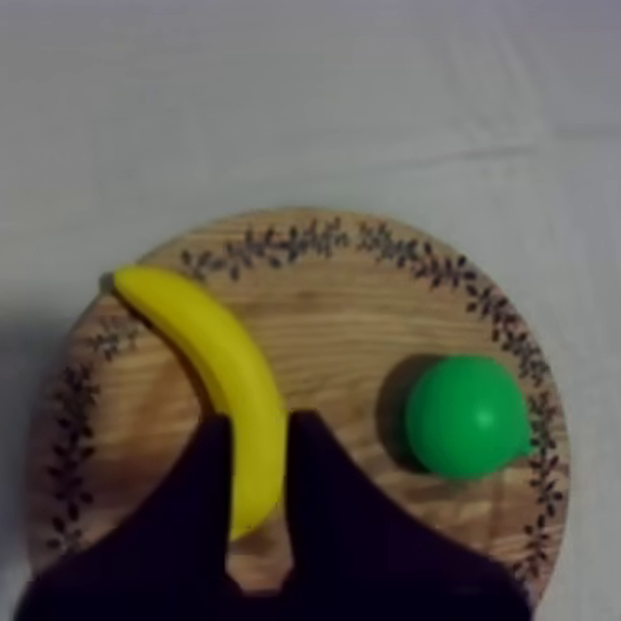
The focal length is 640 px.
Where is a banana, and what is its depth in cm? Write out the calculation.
Pixel: (172, 301)
Edges: (165, 269), (274, 506)
Span in the image = sqrt((274 - 165)^2 + (506 - 269)^2) = 261 px
Real span ≈ 12.9 cm
Depth = focal length * real span / span in the image = 640 * 12.9 / 261 = 31.6 cm
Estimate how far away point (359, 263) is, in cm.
36.9
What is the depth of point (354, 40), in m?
0.416
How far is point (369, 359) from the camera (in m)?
0.366
